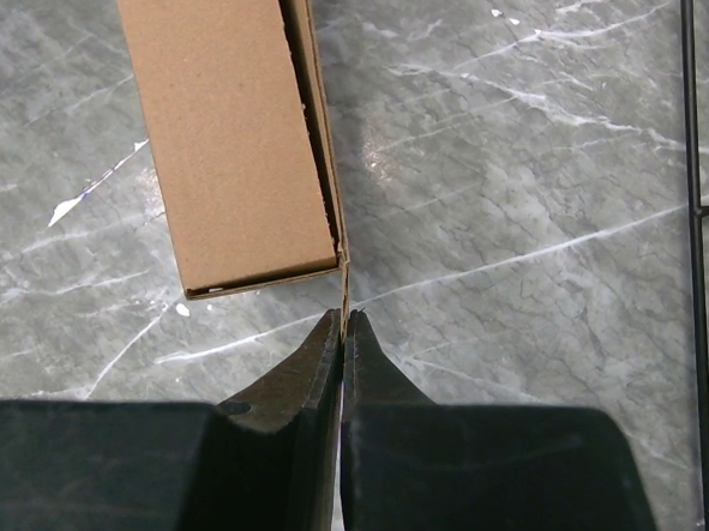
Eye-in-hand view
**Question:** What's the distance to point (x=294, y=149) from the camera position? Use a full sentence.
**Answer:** The depth of point (x=294, y=149) is 14.9 centimeters.

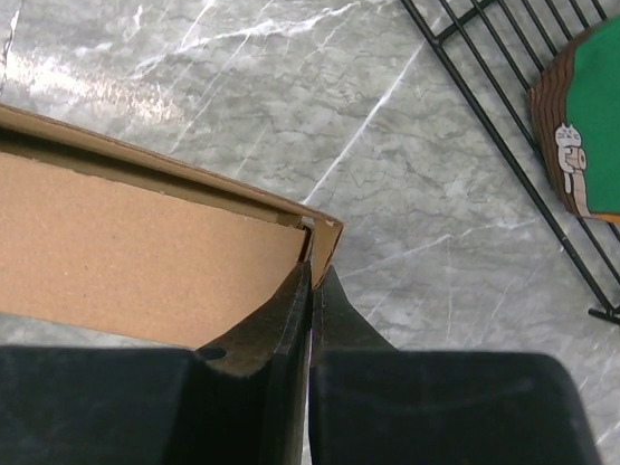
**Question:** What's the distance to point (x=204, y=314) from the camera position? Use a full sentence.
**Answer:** The depth of point (x=204, y=314) is 14.9 centimeters.

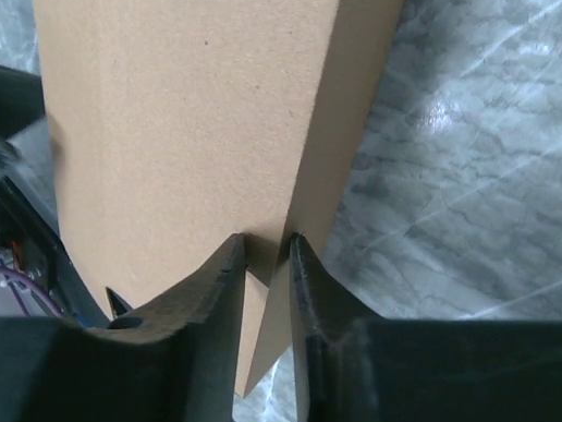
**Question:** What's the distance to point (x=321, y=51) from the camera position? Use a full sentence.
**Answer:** The depth of point (x=321, y=51) is 10.5 centimeters.

